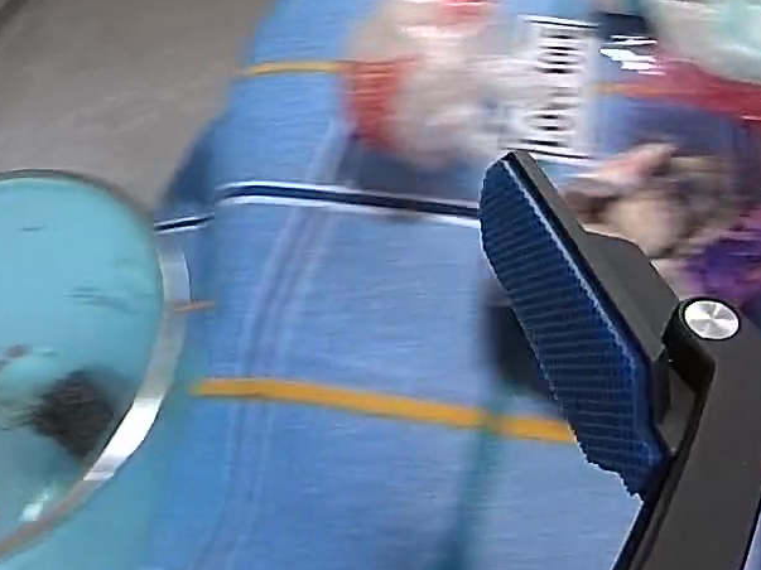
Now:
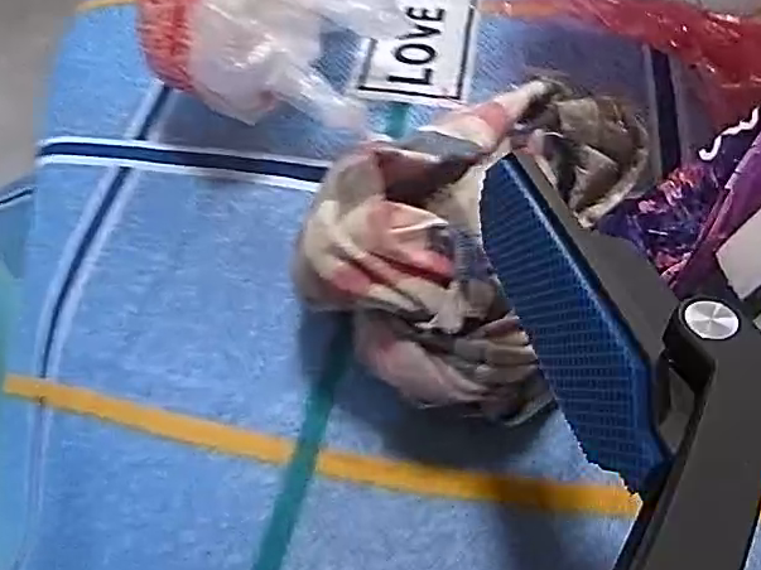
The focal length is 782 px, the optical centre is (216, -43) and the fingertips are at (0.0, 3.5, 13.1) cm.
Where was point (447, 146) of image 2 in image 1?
[599, 188]
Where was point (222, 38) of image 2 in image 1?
[422, 105]
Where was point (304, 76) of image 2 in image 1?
[475, 136]
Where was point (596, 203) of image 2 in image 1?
[700, 234]
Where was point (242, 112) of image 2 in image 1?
[422, 165]
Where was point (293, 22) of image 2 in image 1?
[469, 93]
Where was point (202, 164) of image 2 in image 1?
[389, 206]
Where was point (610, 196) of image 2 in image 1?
[710, 229]
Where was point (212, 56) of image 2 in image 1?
[414, 118]
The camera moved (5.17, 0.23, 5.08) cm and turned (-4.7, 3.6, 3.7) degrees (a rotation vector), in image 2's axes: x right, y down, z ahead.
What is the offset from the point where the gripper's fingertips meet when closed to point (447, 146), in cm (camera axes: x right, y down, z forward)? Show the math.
In image 1: (599, 188)
Lens distortion: too large to triangulate
Depth ≈ 15.2 cm
Right of the camera ≈ 4.7 cm
Down from the camera ≈ 3.9 cm
Offset = (right, down, depth) − fingertips = (4.7, 3.9, 15.2) − (0.0, 3.5, 13.1) = (4.7, 0.4, 2.1) cm
Would closing now pinch that exact spot? no
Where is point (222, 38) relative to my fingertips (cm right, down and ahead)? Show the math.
In image 1: (422, 105)
Lens distortion: small
Corrected for the turn = (422, 105) rotated by (4.7, -3.6, -3.7) degrees = (375, 26)
Shift in x = 375 − 222 = 153 px
Pixels from centre = 375 − 216 = 159 px
Depth = (focal length × move right − pixels from centre × move ahead) / shift = (782 × 5.17 − 159 × 5.08) / 153 = (4042.94 − 807.72) / 153 = 3235.22 / 153 = 21.1 cm
Right of the camera = (x − centre x) × depth / focal length = (222 − 216) × 21.1 / 782 = 0.2 cm
Down from the camera = (y − centre y) × depth / focal length = (38 − (-43)) × 21.1 / 782 = 2.2 cm
Offset = (right, down, depth) − fingertips = (0.2, 2.2, 21.1) − (0.0, 3.5, 13.1) = (0.2, -1.3, 8.0) cm
Would closing now pinch that exact spot? no
